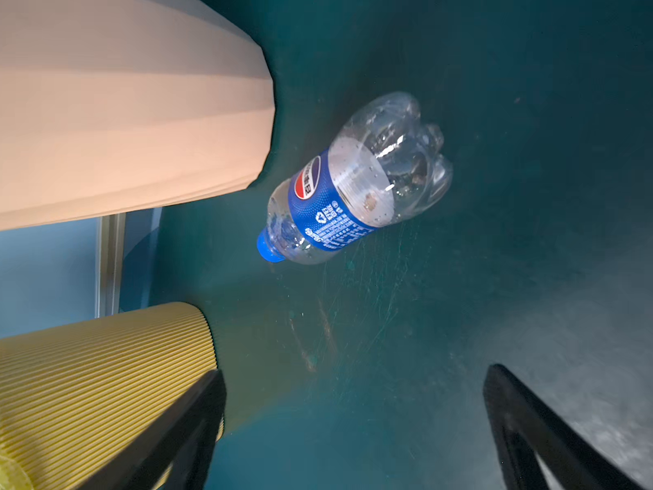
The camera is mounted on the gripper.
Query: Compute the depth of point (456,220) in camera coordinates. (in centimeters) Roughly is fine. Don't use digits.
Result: Sixteen centimetres.
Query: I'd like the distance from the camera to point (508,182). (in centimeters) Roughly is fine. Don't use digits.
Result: Fourteen centimetres.
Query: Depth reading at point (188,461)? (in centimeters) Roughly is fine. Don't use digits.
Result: Nine centimetres.
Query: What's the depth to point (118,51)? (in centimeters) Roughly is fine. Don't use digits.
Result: Sixteen centimetres.
